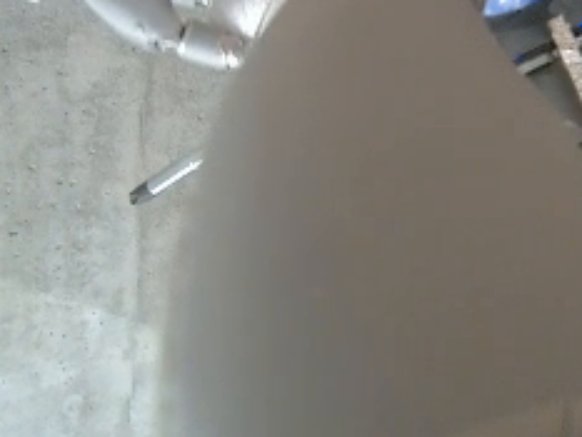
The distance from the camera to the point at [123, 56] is 96.1 centimetres.
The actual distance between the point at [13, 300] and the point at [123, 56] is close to 36.9 centimetres.
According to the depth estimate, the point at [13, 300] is 98.1 centimetres from the camera.
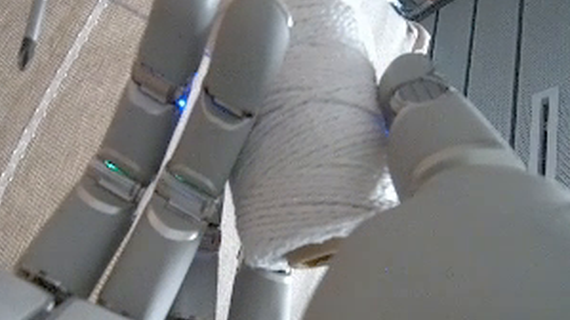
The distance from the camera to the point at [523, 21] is 180.3 centimetres.
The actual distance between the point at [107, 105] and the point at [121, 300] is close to 52.7 centimetres.
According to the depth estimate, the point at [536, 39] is 171.5 centimetres from the camera.
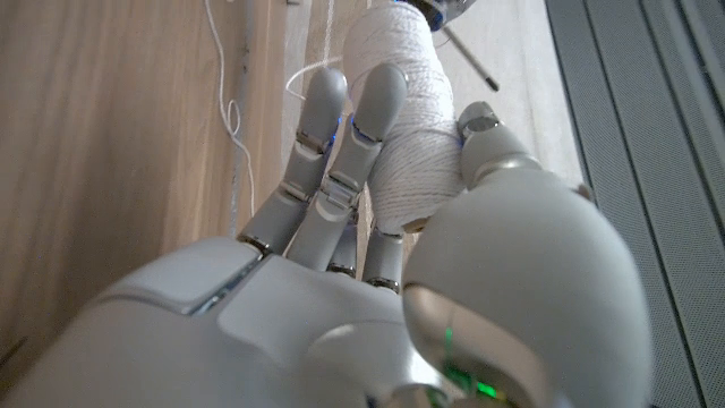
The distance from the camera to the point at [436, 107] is 11.0 centimetres.
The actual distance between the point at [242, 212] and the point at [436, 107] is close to 27.1 centimetres.
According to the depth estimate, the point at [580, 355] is 4.1 centimetres from the camera.
